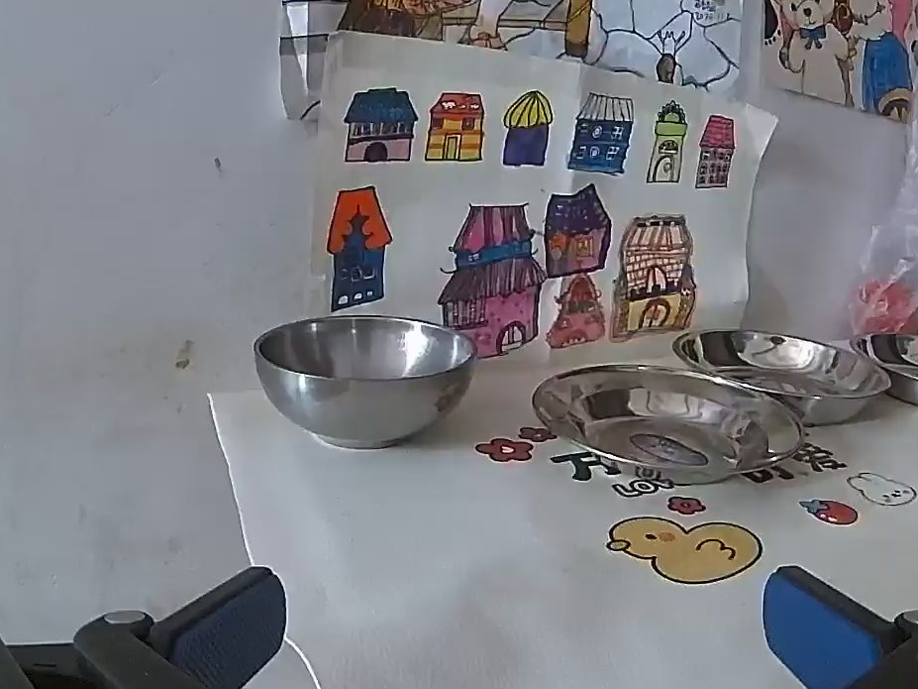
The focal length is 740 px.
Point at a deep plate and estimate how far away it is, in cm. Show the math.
Pixel: (694, 425)
Endpoints: (542, 384), (788, 456)
Apparent size = sqrt((788 - 542)**2 + (456 - 384)**2) = 256 px
Physical size ~ 15.1 cm
Depth = focal length * physical size / apparent size = 740 * 15.1 / 256 = 43.6 cm
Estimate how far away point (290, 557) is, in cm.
29.2
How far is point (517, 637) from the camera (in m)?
0.25
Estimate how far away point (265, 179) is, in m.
0.42
